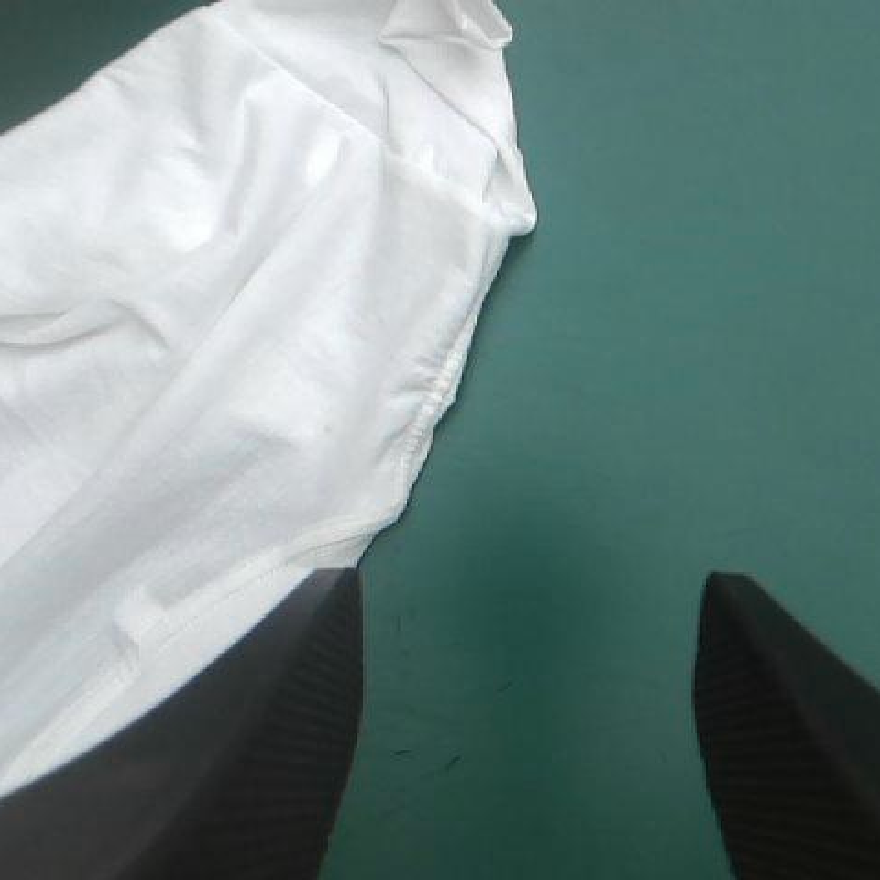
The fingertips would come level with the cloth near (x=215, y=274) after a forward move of 23.6 cm.
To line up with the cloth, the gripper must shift left.
